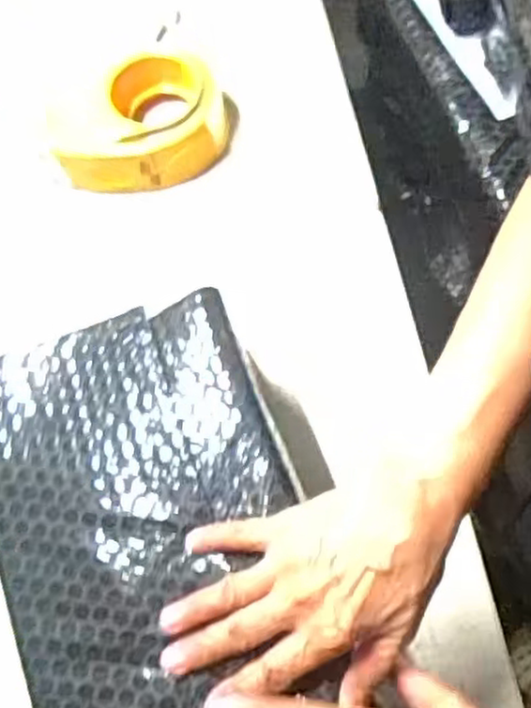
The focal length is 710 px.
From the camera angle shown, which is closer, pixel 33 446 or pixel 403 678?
pixel 403 678

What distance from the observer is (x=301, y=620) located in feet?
1.162

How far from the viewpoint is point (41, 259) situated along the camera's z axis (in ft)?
2.121

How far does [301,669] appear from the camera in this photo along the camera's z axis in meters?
0.353

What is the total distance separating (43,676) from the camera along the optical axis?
0.400m

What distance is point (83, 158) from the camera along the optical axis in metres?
0.597

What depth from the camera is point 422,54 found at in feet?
2.028

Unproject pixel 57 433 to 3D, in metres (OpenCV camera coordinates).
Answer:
(-0.126, 0.049, 0.441)

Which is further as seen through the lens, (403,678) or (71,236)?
(71,236)

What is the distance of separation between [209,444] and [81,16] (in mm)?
490

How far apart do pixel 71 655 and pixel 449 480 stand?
233mm

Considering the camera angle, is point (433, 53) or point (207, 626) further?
point (433, 53)

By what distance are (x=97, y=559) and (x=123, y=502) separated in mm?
35

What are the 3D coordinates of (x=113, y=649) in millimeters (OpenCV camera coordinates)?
(-83, 164, 395)

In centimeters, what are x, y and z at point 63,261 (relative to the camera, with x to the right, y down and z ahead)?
(-17.9, -8.2, 65.0)

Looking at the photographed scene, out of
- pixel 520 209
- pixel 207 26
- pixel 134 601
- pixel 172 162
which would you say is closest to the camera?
pixel 520 209

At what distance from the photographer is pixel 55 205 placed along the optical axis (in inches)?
25.40

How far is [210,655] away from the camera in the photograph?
1.229 ft

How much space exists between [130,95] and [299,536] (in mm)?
434

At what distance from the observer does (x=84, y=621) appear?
1.319 ft

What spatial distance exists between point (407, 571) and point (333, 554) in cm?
3.8

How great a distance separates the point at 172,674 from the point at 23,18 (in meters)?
0.627

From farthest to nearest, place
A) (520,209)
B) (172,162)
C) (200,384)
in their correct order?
(172,162)
(200,384)
(520,209)
